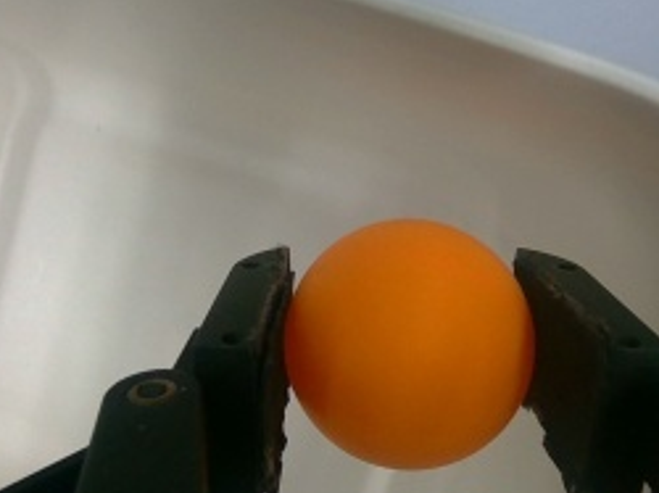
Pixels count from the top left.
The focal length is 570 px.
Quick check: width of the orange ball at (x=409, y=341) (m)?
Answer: Maybe 0.038 metres.
